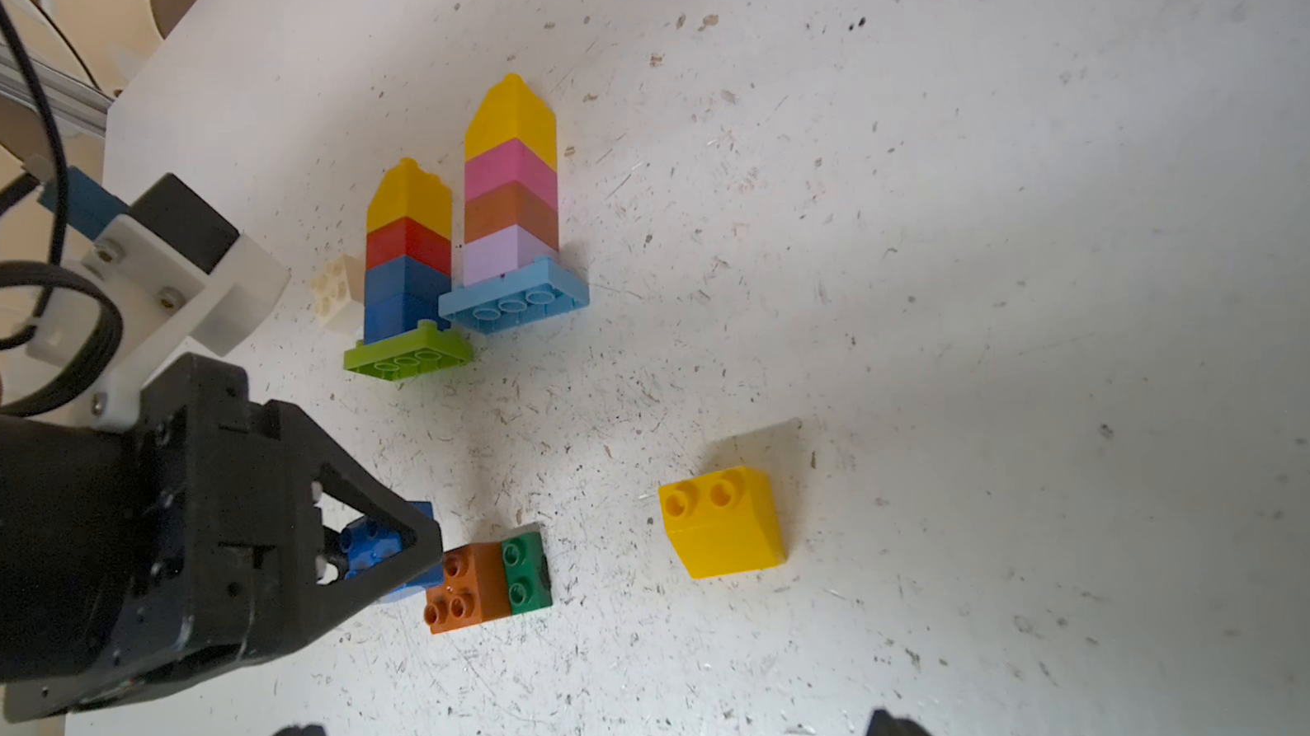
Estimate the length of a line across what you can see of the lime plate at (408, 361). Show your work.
Physical size ~ 6.5 cm
Opposite edges: (344, 367), (462, 337)
Size in pixels = sqrt((462 - 344)**2 + (367 - 337)**2) = 122 px
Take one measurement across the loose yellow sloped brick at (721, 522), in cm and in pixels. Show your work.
Physical size ~ 3.7 cm
Opposite edges: (711, 472), (732, 575)
Size in pixels = sqrt((732 - 711)**2 + (575 - 472)**2) = 105 px
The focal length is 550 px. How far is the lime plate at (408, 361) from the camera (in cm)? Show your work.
Distance = focal length * physical size / size in pixels = 550 * 6.5 / 122 = 29.3 cm
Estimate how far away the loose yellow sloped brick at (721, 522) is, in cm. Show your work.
Distance = focal length * physical size / size in pixels = 550 * 3.7 / 105 = 19.4 cm
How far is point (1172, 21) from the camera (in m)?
0.160
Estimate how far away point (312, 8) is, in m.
0.427
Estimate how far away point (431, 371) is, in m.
0.304
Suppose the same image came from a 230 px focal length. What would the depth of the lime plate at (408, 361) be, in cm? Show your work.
Distance = focal length * physical size / size in pixels = 230 * 6.5 / 122 = 12.3 cm
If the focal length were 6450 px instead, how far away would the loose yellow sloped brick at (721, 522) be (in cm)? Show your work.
Distance = focal length * physical size / size in pixels = 6450 * 3.7 / 105 = 227.3 cm
